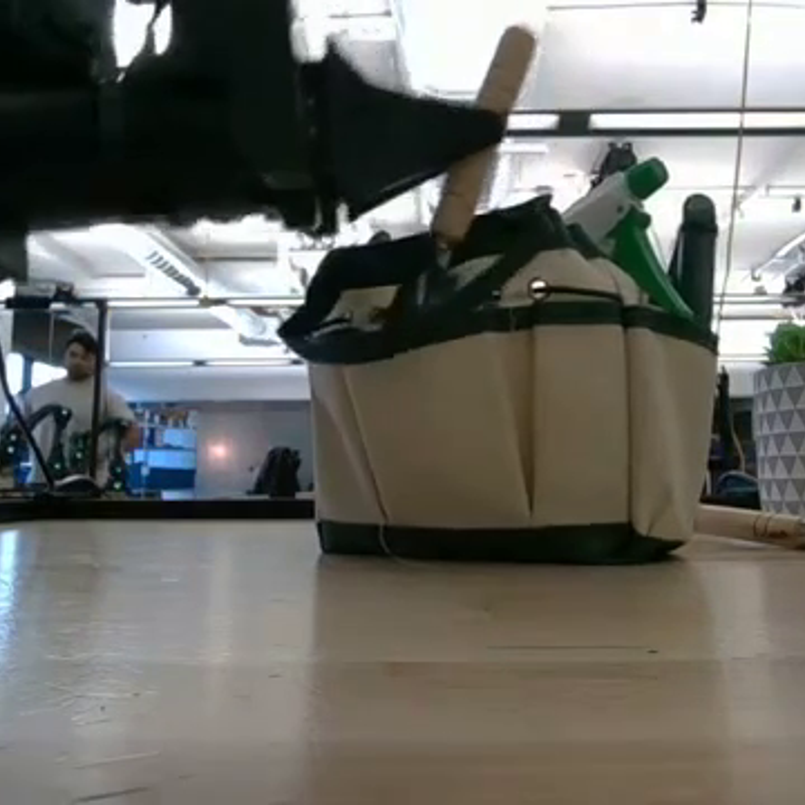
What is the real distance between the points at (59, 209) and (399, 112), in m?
0.138
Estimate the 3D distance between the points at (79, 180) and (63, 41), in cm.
6.3
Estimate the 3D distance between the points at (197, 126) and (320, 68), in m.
0.052
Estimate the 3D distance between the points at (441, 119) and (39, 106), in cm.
15.1
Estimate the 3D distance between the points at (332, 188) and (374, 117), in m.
0.048
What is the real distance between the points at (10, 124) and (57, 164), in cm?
2.1
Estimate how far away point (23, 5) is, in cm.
27.5
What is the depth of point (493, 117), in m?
0.300
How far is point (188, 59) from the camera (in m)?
0.270
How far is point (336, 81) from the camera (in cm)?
26.3
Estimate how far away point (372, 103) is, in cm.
28.4
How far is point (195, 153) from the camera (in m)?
0.276
